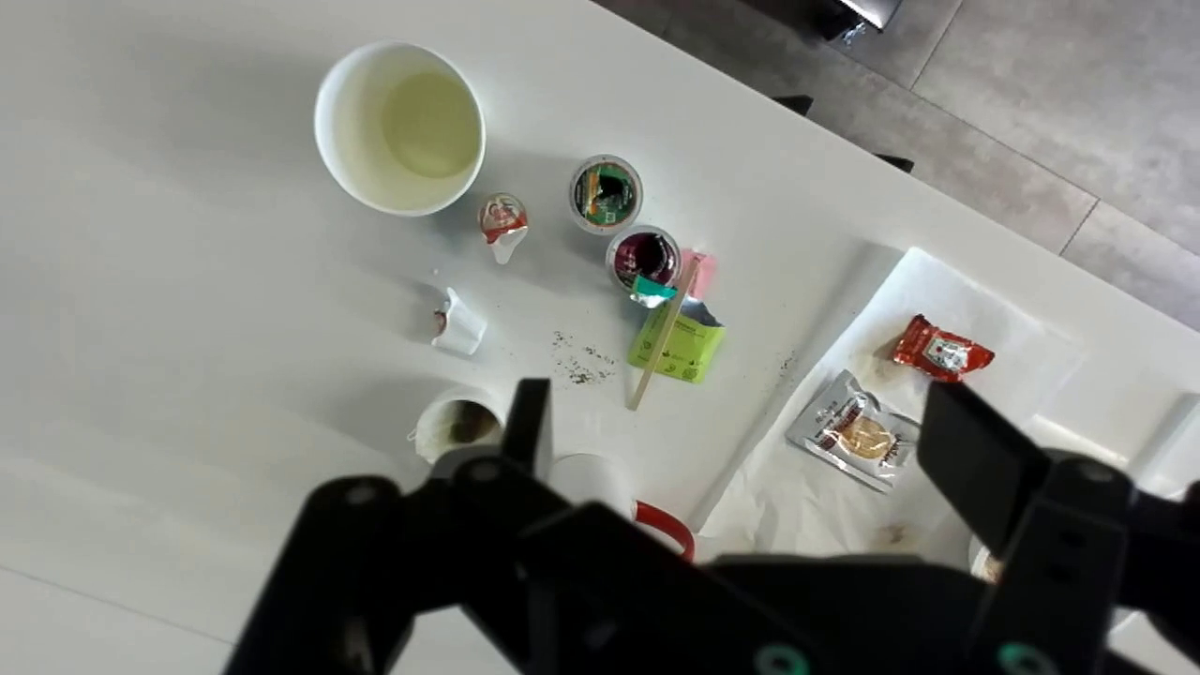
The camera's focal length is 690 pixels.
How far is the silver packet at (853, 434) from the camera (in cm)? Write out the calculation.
True span ≈ 6.2 cm
Opposite edges: (836, 466), (874, 398)
Span in pixels = √((874 - 836)² + (466 - 398)²) = 78 px
Distance from the camera = focal length · true span / span in pixels = 690 · 6.2 / 78 = 54.8 cm
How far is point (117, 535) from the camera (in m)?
0.559
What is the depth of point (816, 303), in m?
0.512
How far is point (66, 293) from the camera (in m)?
0.493
